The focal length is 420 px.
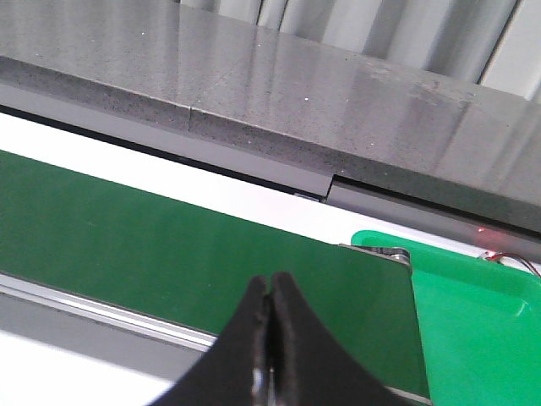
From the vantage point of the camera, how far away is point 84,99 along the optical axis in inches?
23.92

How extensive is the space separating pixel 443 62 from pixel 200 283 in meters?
0.982

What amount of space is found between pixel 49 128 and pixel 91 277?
388 millimetres

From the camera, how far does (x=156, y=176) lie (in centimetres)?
59.3

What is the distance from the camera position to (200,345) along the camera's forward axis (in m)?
0.317

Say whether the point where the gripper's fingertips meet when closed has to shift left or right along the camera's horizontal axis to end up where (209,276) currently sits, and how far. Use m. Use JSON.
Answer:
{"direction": "left", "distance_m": 0.054}

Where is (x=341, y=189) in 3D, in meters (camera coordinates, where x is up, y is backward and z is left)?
(0.005, -0.618, -0.110)

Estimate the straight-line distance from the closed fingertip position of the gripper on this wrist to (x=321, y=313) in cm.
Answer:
25.2

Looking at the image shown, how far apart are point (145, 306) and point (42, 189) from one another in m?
0.182

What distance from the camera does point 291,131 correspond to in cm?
59.1

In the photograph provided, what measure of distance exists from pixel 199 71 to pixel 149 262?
44.2cm

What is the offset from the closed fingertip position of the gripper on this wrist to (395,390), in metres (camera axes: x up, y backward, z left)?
(-0.112, -0.189, -0.090)

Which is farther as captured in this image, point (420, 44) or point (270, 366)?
point (420, 44)

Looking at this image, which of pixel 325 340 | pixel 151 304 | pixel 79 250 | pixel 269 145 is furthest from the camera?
pixel 269 145

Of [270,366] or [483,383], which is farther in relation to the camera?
[483,383]

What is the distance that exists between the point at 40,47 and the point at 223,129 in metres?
0.319

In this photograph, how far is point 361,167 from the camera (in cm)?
58.0

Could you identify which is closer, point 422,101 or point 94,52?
point 94,52

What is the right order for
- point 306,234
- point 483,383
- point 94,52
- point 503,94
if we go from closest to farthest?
point 483,383
point 306,234
point 94,52
point 503,94

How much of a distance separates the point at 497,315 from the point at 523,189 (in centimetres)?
19.2

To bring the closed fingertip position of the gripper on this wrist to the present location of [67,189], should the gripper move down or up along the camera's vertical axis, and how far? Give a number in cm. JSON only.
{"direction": "up", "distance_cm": 3.5}

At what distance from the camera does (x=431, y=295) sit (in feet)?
1.663

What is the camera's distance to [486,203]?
0.571m

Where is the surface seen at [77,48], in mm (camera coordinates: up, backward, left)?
(232, -674, 305)

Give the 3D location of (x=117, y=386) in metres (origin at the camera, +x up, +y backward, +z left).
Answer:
(-0.155, -0.339, 0.121)

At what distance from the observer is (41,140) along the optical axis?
23.68 inches

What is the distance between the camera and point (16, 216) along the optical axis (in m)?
0.375
